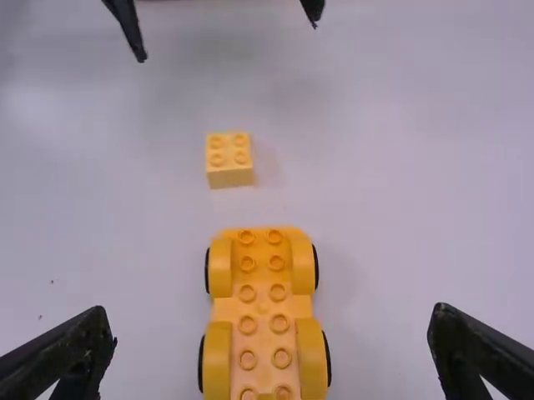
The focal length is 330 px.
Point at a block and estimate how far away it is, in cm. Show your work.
Location: (229, 156)
Endpoints: (226, 134), (231, 187)
Span in pixels = √((231 - 226)² + (187 - 134)²) = 53 px
Physical span ≈ 3.8 cm
Depth = focal length · physical span / span in pixels = 330 · 3.8 / 53 = 23.7 cm
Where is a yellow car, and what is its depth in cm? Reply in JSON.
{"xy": [264, 345], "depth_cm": 15.7}
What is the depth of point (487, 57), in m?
0.329
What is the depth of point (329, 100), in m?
0.290
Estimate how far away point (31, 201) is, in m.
0.228
